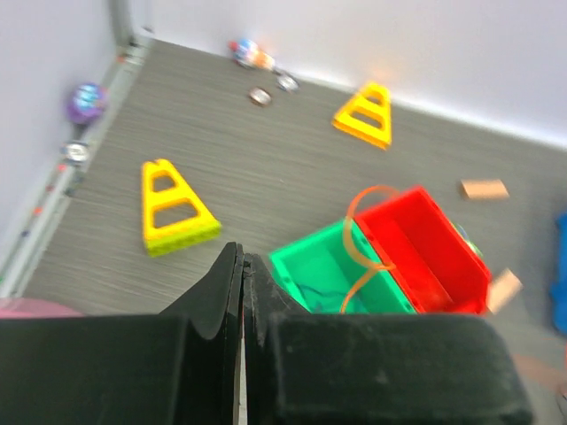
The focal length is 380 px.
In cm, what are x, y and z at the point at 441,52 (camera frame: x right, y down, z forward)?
(25.7, -26.1, 64.6)

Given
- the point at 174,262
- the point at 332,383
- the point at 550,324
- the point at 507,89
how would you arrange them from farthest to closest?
the point at 507,89, the point at 550,324, the point at 174,262, the point at 332,383

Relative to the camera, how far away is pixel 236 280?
10.5cm

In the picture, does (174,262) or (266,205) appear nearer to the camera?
(174,262)

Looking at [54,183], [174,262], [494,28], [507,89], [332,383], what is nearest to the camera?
[332,383]

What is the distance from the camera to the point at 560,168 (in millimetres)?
725

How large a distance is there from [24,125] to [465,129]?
0.71 m

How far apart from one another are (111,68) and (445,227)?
0.59m

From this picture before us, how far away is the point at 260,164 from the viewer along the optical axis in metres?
0.59

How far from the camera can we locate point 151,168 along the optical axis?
0.53 m

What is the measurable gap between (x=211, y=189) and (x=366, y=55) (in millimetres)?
359

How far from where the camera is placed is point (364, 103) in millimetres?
678

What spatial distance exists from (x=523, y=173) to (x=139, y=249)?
0.65 m

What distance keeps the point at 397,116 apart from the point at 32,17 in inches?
22.60

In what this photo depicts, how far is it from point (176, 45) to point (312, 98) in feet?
0.86

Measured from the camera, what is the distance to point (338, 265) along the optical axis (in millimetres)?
531

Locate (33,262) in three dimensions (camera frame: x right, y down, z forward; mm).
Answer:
(-312, 62, 449)

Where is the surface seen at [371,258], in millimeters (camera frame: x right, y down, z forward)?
(104, 55, 467)

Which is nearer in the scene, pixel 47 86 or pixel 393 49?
pixel 47 86

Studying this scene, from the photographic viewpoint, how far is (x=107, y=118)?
574 mm

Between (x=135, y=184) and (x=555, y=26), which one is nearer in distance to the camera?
(x=135, y=184)

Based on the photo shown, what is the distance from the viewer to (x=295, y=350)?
3.4 cm

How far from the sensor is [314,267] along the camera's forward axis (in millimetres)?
525
